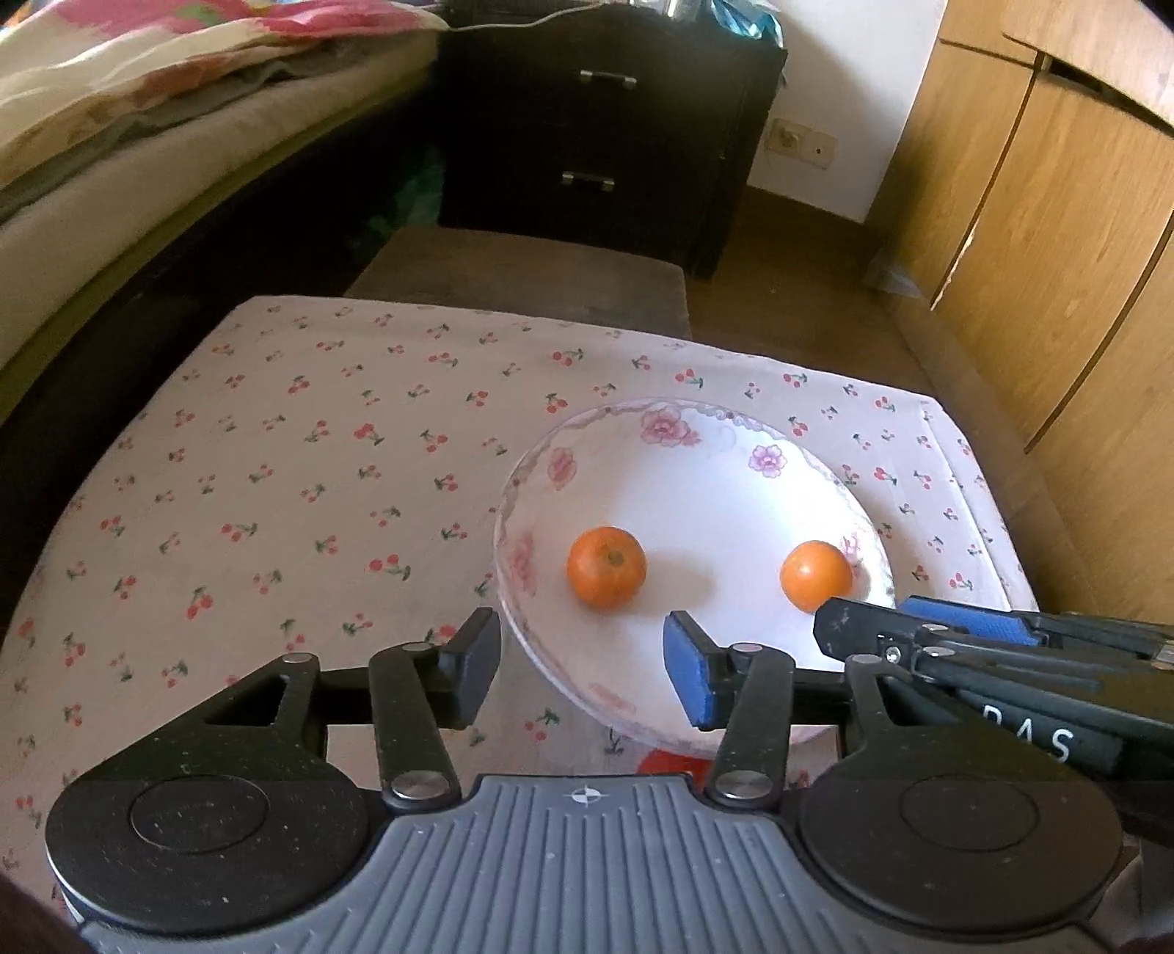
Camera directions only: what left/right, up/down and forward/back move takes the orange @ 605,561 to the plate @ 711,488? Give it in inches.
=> Right: 2.3 in, up: 1.2 in, forward: 2.3 in.
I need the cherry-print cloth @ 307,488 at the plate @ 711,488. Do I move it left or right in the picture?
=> Right.
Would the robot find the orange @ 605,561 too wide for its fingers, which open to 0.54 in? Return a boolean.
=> True
